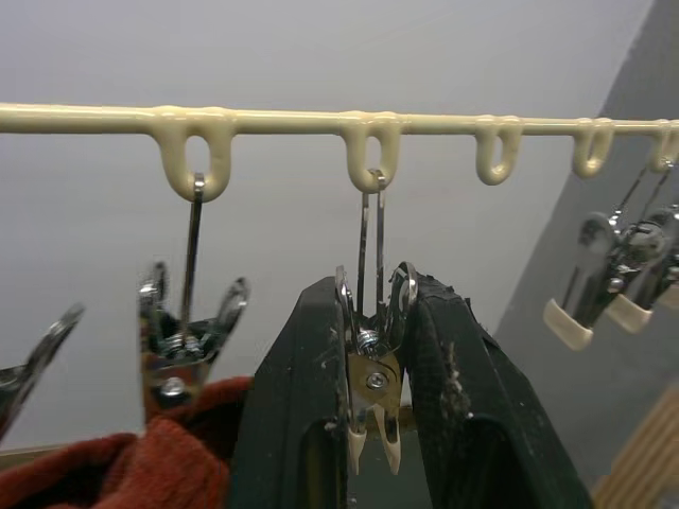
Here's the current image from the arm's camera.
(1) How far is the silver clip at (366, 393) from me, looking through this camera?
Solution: 0.100 metres
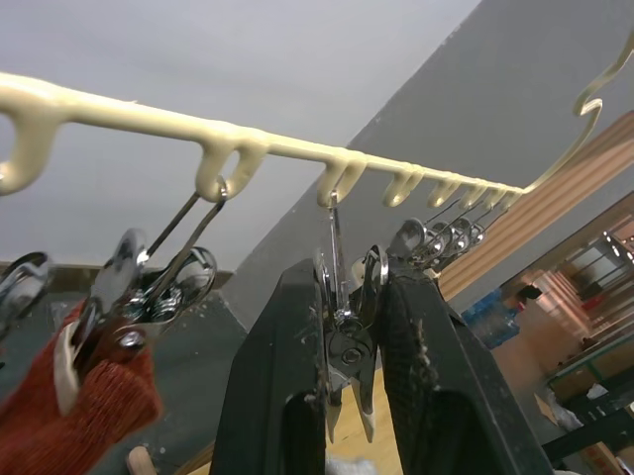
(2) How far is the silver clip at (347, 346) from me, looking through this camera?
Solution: 0.092 metres
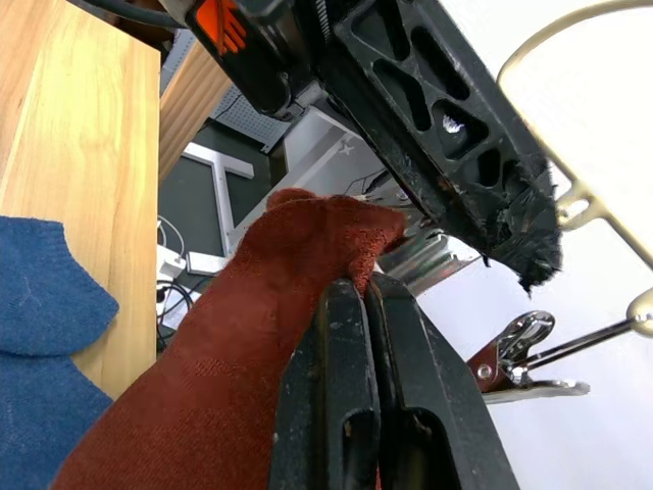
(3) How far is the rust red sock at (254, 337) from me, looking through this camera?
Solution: 0.114 metres
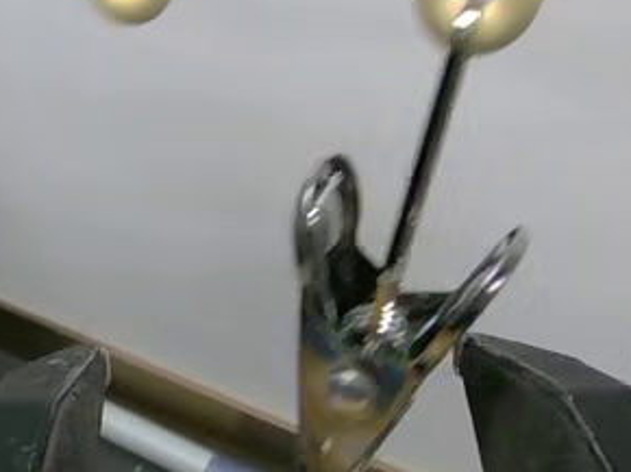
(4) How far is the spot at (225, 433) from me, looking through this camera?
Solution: 1.078 metres
